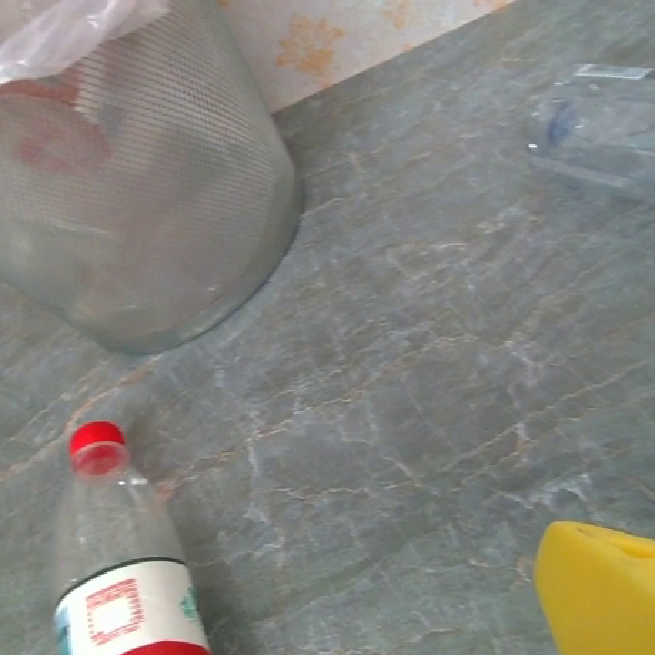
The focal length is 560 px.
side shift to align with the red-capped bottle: Left by 5.4 centimetres.
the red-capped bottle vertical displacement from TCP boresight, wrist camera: Down by 13.0 centimetres.
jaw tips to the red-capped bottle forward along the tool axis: 8.6 centimetres.
